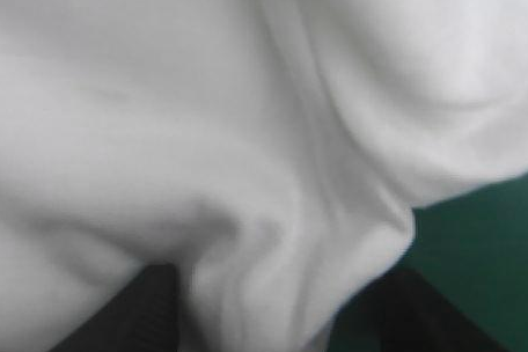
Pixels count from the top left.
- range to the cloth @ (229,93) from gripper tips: 5cm
